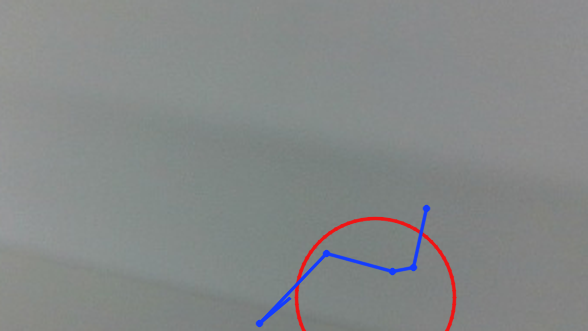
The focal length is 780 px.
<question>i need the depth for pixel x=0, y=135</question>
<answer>0.698 metres.</answer>
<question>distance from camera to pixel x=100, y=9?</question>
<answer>0.628 metres.</answer>
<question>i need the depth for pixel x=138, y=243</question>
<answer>0.700 metres.</answer>
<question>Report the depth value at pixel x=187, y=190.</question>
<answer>0.667 metres.</answer>
